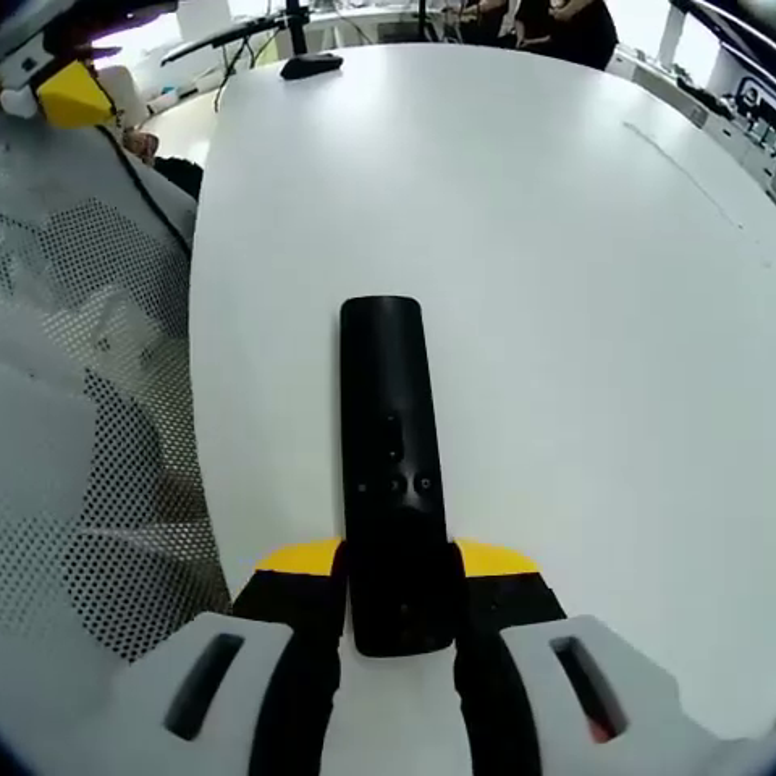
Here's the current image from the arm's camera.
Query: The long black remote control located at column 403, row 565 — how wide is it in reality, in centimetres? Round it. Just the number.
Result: 4
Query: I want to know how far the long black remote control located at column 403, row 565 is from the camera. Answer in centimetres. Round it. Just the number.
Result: 11
